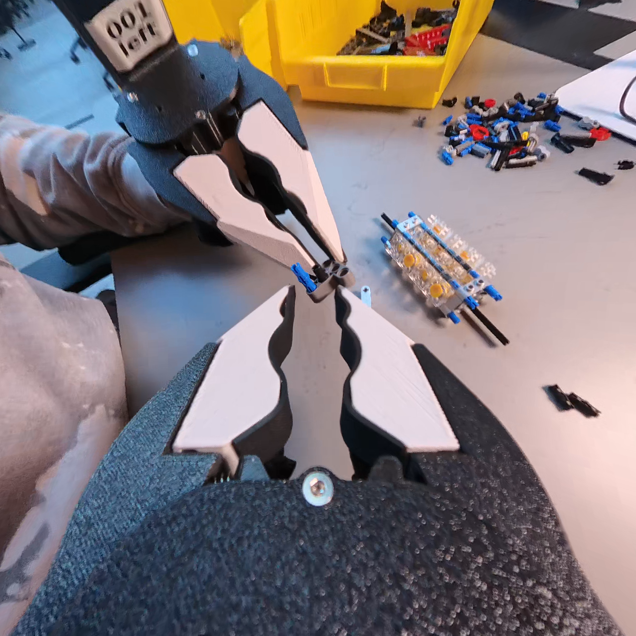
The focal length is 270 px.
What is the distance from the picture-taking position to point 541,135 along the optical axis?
0.882ft

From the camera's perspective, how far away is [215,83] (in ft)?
0.492

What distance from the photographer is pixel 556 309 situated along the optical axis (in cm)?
18.9

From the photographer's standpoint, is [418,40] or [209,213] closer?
[209,213]

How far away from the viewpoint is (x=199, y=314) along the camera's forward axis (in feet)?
0.799

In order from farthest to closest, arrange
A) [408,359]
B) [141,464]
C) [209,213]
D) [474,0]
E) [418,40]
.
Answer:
[418,40] > [474,0] > [209,213] > [408,359] > [141,464]

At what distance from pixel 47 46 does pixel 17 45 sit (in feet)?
1.934

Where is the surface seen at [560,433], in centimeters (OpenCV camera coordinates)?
(14.1, 6.7, 15.5)

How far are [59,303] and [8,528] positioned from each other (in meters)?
0.144

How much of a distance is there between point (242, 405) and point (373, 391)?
37mm

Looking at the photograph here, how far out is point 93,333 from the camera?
20.7cm

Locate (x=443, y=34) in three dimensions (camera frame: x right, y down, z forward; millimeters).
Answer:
(177, -401, 377)

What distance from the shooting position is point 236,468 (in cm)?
6.3

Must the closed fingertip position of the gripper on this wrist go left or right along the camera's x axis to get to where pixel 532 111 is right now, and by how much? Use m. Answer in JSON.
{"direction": "right", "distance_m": 0.225}

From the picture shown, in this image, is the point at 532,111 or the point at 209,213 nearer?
the point at 209,213

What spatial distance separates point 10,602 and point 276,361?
0.172 m

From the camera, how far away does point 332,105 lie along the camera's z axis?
1.206 ft

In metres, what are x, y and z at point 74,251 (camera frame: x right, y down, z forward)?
(-0.285, -0.078, 0.312)

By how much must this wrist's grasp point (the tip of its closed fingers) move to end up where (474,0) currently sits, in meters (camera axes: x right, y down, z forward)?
(0.159, -0.310, 0.120)

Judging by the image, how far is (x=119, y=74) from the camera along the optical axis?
14.7cm

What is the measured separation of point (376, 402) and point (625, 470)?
6.83 inches

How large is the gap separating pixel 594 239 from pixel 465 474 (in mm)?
255

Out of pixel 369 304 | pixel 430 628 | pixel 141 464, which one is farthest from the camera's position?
pixel 369 304

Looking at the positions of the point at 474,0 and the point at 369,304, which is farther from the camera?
the point at 474,0

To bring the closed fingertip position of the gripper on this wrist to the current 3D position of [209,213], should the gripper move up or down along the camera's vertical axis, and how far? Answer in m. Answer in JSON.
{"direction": "up", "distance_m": 0.042}

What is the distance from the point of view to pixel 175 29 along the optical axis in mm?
419

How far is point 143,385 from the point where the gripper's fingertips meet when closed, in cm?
17.3
